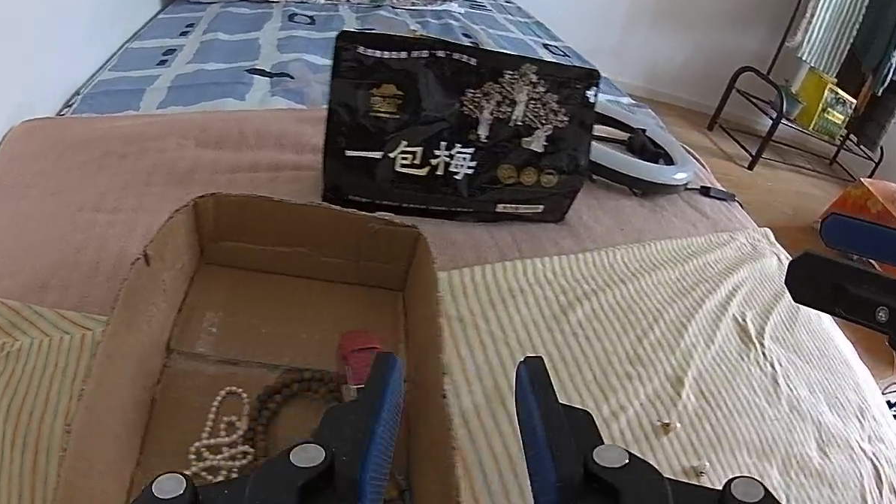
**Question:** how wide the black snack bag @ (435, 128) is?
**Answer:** 0.151 m

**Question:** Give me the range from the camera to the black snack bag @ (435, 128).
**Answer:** 0.377 m

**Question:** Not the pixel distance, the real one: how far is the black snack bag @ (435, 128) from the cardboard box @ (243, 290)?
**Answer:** 0.201 m

